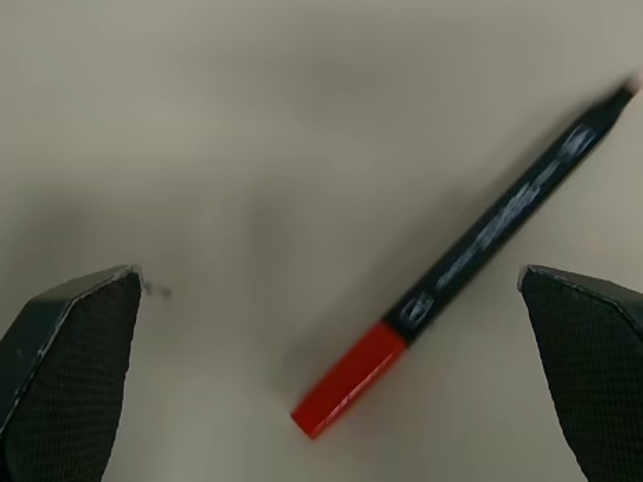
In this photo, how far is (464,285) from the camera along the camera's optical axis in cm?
14.7

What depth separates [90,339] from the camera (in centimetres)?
7.5

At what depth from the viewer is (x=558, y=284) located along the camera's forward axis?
0.303ft

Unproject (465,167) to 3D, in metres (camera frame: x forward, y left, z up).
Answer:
(0.161, -0.041, 0.021)

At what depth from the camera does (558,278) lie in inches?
3.66

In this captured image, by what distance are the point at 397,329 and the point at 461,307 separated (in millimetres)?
18

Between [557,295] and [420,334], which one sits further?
[420,334]

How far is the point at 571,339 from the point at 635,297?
13 millimetres

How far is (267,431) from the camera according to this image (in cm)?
13.9

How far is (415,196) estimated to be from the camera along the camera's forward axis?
160 millimetres

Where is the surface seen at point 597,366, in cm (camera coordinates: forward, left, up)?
(8.0, -3.9, -1.8)

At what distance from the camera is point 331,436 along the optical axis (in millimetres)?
137

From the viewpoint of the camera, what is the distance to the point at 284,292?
15.4 centimetres

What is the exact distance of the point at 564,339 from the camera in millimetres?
90

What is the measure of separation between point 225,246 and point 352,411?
59 mm

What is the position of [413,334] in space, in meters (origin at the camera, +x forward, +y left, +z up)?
(0.143, -0.023, -0.024)

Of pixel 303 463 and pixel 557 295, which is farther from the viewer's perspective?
pixel 303 463

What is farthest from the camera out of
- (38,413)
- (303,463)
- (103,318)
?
(303,463)

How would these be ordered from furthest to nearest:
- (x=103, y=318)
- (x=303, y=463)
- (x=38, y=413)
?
1. (x=303, y=463)
2. (x=103, y=318)
3. (x=38, y=413)

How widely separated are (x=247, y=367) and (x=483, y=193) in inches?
3.19

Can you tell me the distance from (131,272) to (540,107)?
0.417 feet

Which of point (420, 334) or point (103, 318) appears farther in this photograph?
point (420, 334)
